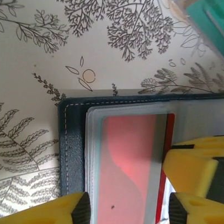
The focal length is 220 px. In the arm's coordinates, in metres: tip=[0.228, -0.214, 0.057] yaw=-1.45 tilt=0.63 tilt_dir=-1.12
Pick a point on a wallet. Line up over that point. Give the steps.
Wallet: at (71, 155)
Spot straight below the gripper: (95, 172)
Gap right in the picture ≈ -0.011 m
Gap up in the picture ≈ 0.011 m
Picture right, in the arm's axes = (cos(yaw), sin(yaw)) = (cos(-1.45), sin(-1.45)) = (0.121, -0.993)
Picture up, in the arm's axes = (-sin(yaw), cos(yaw)) = (0.993, 0.121)
Move = gap right · picture right + gap up · picture up = -0.011 · (0.121, -0.993) + 0.011 · (0.993, 0.121) = (0.010, 0.012) m
New position = tip + move = (0.228, -0.214) + (0.010, 0.012) = (0.238, -0.202) m
Length of the move = √(0.010² + 0.012²) = 0.016 m
Lined up before the move (within 0.02 m)? 0.016 < 0.02, so yes
